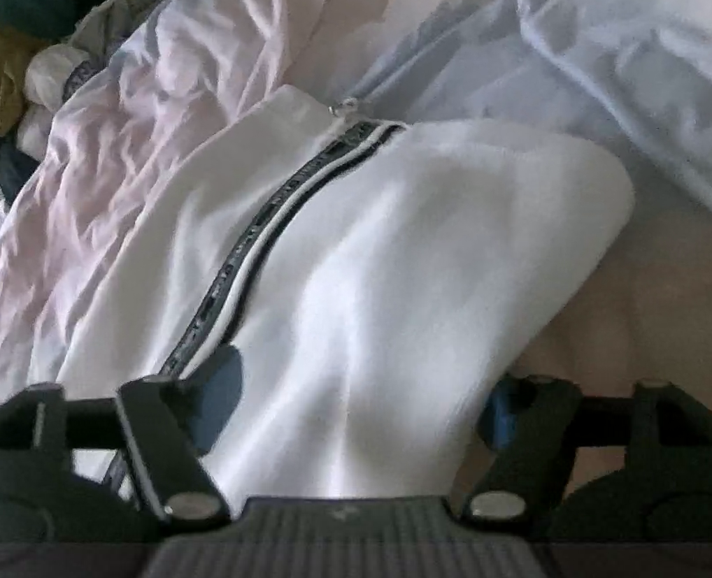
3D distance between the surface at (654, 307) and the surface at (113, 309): 23.3 centimeters
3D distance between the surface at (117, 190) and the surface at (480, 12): 32.4 centimeters
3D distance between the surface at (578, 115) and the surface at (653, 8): 8.7 centimeters
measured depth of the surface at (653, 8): 21.5 centimeters
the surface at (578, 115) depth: 22.0 centimeters
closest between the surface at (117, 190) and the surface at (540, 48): the surface at (540, 48)
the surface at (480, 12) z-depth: 28.6 centimeters
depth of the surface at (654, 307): 16.6 centimeters
